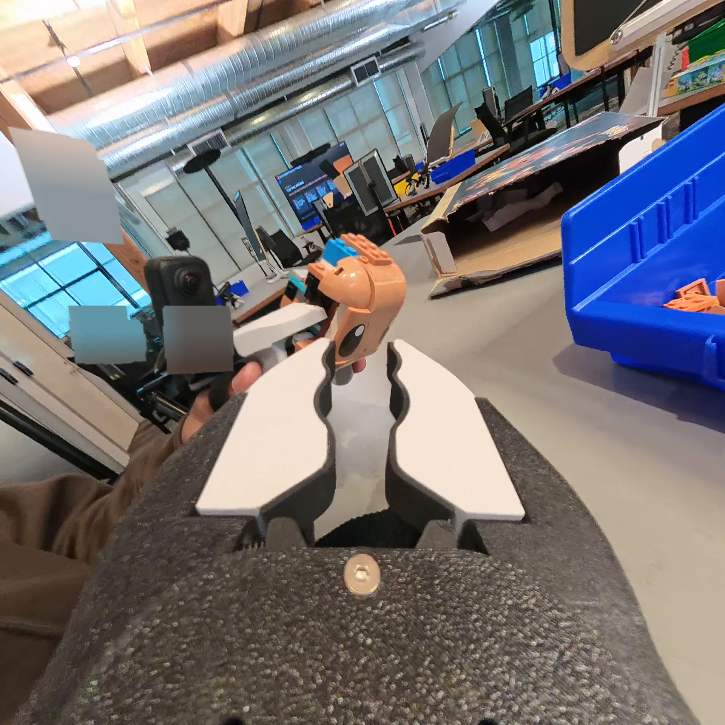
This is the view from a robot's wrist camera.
Operator: is the camera less than 2.5 metres away from the spot at pixel x=38, y=273
Robot: Nope.
Operator: Estimate depth: the opened cardboard box at x=490, y=235. I need it in m.
Robot: 0.502 metres.
Operator: When you look at this photo, can you tell me which of the two, the spot at pixel x=318, y=500 or the spot at pixel x=39, y=77, is positioned farther away from the camera that took it?
Robot: The spot at pixel x=39, y=77.
Operator: The spot at pixel x=246, y=703 is how far from the camera in m?
Robot: 0.038 metres.
Operator: Depth of the spot at pixel x=460, y=225 from the viewer in m?
Robot: 0.601 metres.
Operator: Distance of the spot at pixel x=99, y=534 from the lens in m?
Robot: 0.259 metres.
Operator: So how far away from us is the spot at pixel x=637, y=499 in this picture in m?
Robot: 0.136 metres.
